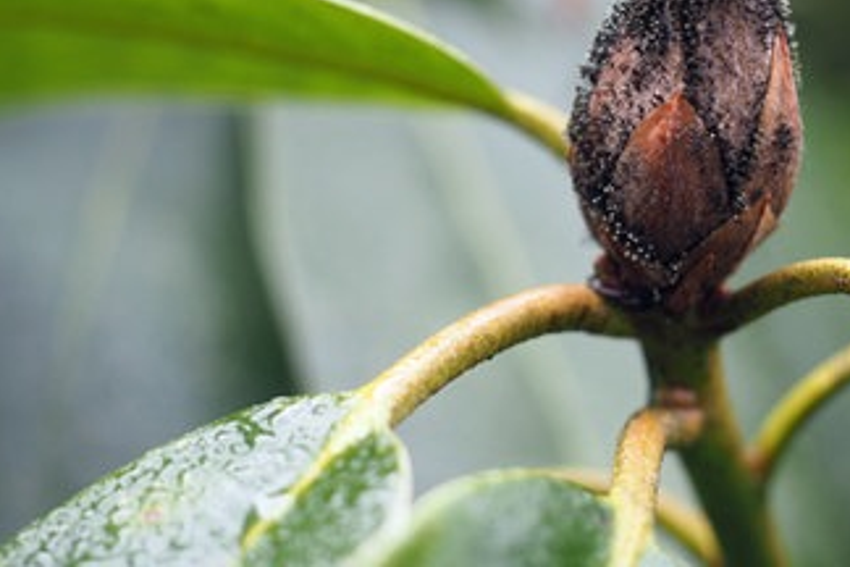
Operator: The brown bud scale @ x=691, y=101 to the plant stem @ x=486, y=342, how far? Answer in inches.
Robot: 0.8
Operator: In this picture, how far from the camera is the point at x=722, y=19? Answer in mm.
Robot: 168
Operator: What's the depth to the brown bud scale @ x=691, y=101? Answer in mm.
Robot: 167
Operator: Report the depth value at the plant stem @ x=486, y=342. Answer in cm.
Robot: 16.6
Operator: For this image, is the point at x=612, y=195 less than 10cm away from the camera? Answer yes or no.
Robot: no
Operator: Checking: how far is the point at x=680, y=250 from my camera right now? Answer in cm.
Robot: 17.3
